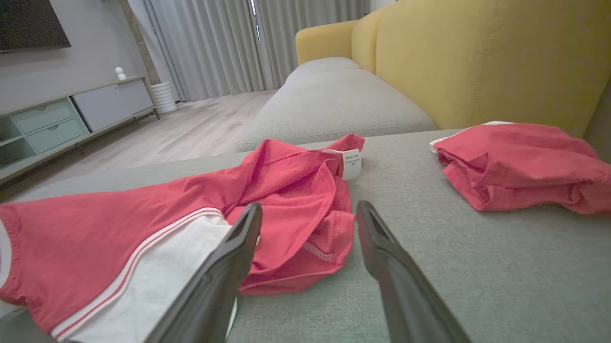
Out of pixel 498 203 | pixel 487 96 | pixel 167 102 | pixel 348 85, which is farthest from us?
pixel 167 102

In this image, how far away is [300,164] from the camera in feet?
0.874

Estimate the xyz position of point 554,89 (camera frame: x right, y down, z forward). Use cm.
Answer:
(51.3, -20.9, 45.8)

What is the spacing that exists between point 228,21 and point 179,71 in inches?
41.03

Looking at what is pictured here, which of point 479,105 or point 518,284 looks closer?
point 518,284

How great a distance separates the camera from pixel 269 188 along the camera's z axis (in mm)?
259

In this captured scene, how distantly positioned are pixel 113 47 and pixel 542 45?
362.1 centimetres

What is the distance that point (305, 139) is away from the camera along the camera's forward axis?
599 mm

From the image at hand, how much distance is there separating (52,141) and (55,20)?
1181 millimetres

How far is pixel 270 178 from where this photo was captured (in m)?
0.266

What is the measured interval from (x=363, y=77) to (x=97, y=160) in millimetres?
2065

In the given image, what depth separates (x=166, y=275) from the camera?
0.188 m

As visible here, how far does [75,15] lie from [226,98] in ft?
5.579

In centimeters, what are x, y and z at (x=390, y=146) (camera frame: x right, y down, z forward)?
(13.6, -7.0, 37.6)

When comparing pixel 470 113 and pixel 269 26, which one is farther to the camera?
pixel 269 26

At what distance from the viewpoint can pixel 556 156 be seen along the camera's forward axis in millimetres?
212

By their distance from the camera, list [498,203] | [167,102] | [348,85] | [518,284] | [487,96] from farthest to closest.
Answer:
[167,102]
[348,85]
[487,96]
[498,203]
[518,284]

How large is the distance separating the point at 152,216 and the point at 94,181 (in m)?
0.322

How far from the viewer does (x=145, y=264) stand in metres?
0.194

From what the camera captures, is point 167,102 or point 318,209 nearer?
point 318,209

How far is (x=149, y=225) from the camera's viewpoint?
0.721ft

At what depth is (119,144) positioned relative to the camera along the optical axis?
6.854 ft

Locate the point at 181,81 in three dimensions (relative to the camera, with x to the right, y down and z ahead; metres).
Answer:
(-1.893, -1.658, 3.536)
